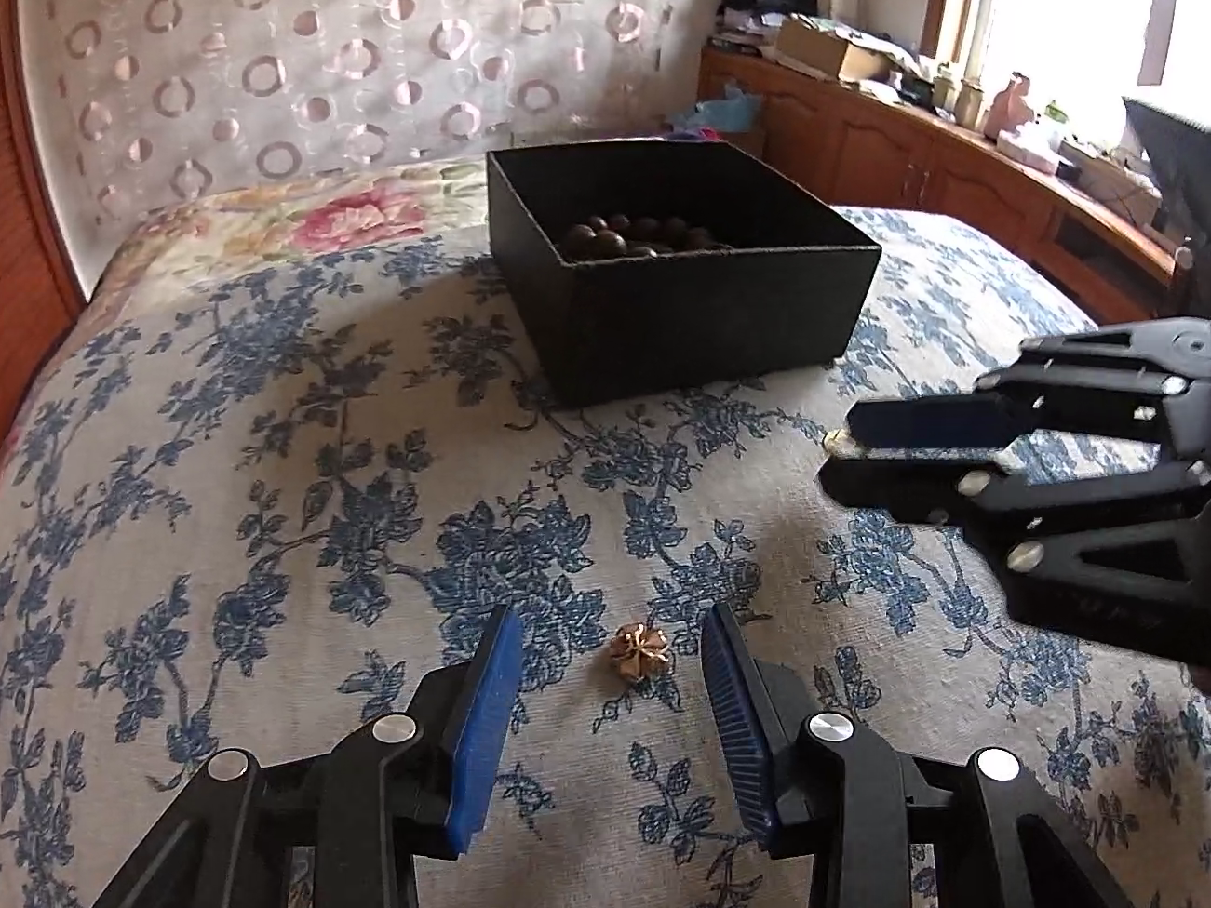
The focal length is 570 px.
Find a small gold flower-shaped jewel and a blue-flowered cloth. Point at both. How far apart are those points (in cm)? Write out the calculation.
Small gold flower-shaped jewel: at (638, 651), depth: about 13.8 cm
Blue-flowered cloth: at (275, 500), depth: about 16.4 cm
Offset in the image plane: about 12.2 cm
Depth offset = 16.4 - 13.8 = 2.6 cm
Distance = sqrt(offset in the image plane^2 + depth offset^2) = sqrt(12.2^2 + 2.6^2) = 12.5 cm
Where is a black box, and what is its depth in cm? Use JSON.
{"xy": [616, 328], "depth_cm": 17.8}
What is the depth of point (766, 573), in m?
0.161
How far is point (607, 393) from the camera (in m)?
0.199
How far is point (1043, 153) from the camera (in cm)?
94.8
